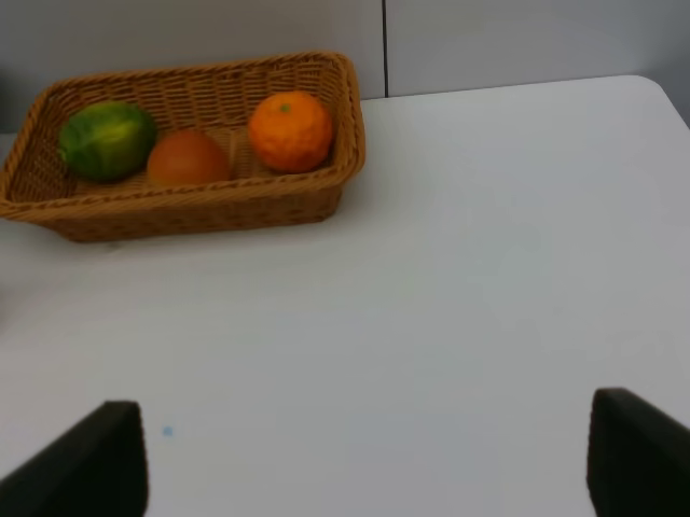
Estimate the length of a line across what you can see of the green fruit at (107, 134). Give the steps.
True span ≈ 7.1 cm
Endpoints: (107, 101), (107, 181)
Span in pixels = 181 − 101 = 80 px
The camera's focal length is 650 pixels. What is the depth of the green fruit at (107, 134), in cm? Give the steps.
Distance = focal length × true span / span in pixels = 650 × 7.1 / 80 = 57.7 cm
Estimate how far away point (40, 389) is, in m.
0.471
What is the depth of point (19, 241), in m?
0.587
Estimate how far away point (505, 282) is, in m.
0.507
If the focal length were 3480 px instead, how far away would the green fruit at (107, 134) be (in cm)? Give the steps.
Distance = focal length × true span / span in pixels = 3480 × 7.1 / 80 = 308.9 cm
